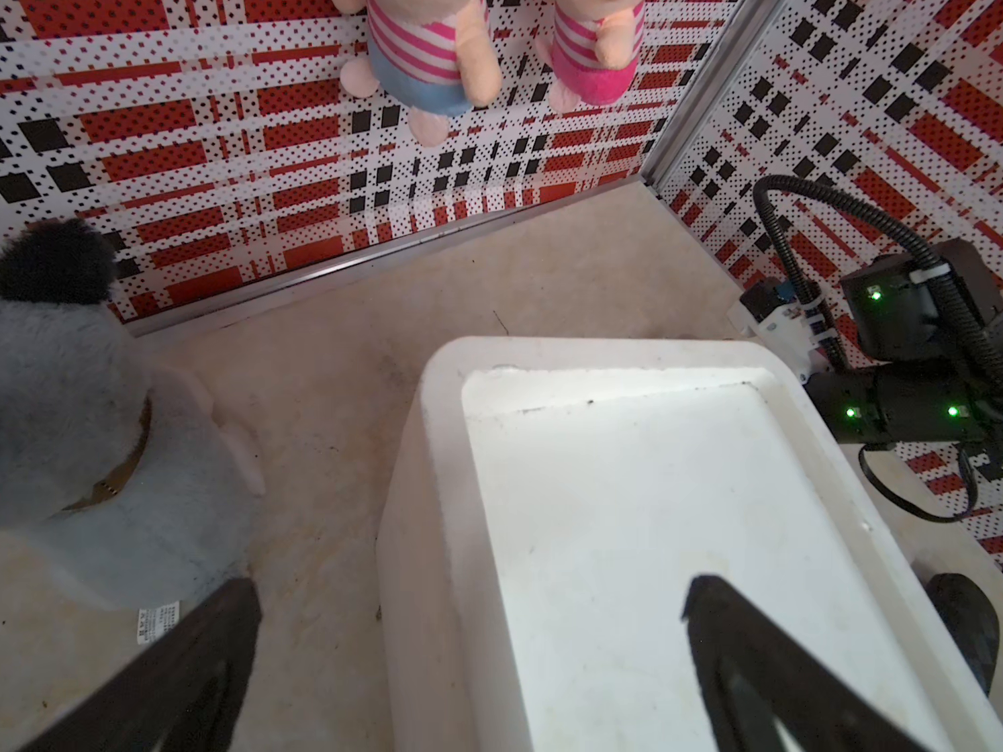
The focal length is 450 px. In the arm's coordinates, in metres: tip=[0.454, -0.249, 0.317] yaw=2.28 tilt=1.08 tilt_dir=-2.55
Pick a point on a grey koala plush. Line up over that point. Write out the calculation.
Grey koala plush: at (1, 414)
Going straight down, the gripper lands at: (451, 612)
Gap right in the image ≈ -0.173 m
Gap up in the image ≈ 0.070 m
Image right, in the arm's axes = (cos(yaw), sin(yaw)) = (cos(2.28), sin(2.28)) = (-0.651, 0.759)
Image up, in the arm's axes = (-sin(yaw), cos(yaw)) = (-0.759, -0.651)
Move = gap right × image right + gap up × image up = -0.173 × (-0.651, 0.759) + 0.070 × (-0.759, -0.651) = (0.059, -0.177) m
New position = tip + move = (0.454, -0.249) + (0.059, -0.177) = (0.513, -0.426) m
Distance to move = √(0.059² + (-0.177)²) = 0.187 m
Already lined up (within 0.02 m)? 0.187 ≥ 0.02, so no
